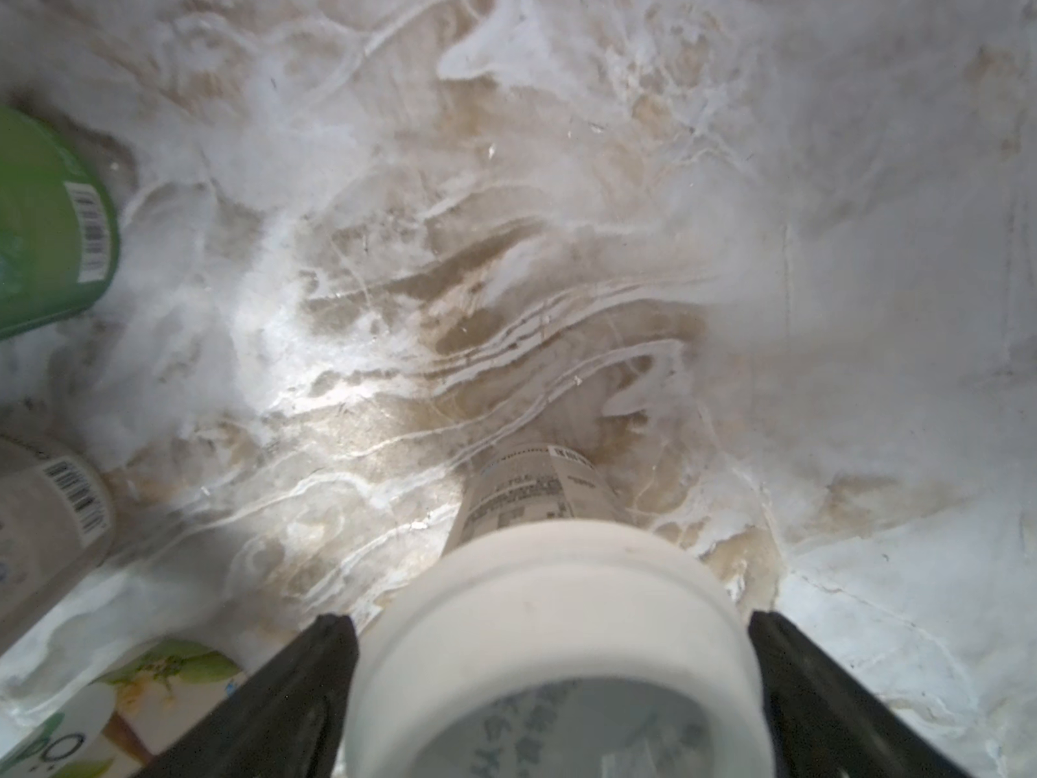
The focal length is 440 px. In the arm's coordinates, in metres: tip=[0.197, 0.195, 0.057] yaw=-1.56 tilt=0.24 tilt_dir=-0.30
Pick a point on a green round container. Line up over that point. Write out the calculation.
Green round container: pixel (50, 244)
Spot straight below the gripper: (544, 519)
Offset right in the picture ~ -0.104 m
Offset up in the picture ~ 0.077 m
Picture right, in the arm's axes = (cos(yaw), sin(yaw)) = (cos(-1.56), sin(-1.56)) = (0.011, -1.000)
Picture up, in the arm's axes = (-sin(yaw), cos(yaw)) = (1.000, 0.011)
Move = offset right * picture right + offset up * picture up = -0.104 * (0.011, -1.000) + 0.077 * (1.000, 0.011) = (0.076, 0.105) m
Goal = tip + move = (0.197, 0.195) + (0.076, 0.105) = (0.273, 0.300) m
Distance to move = sqrt(0.076**2 + 0.105**2) = 0.130 m
Already lined up (within 0.02 m)? 0.130 >= 0.02, so no
